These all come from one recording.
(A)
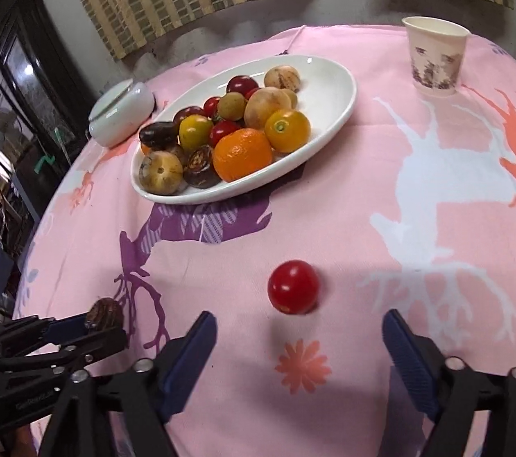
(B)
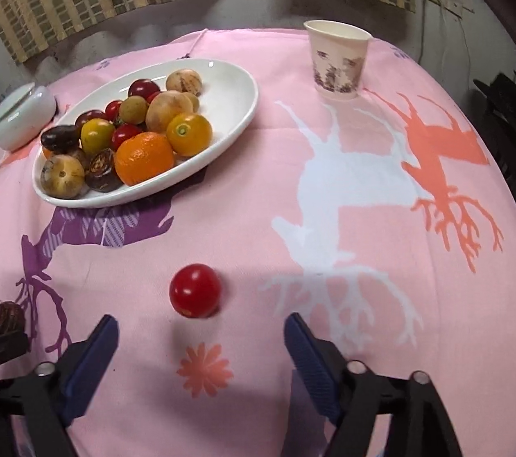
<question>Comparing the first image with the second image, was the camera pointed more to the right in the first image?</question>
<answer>No.</answer>
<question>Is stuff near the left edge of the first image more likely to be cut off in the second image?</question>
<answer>Yes.</answer>
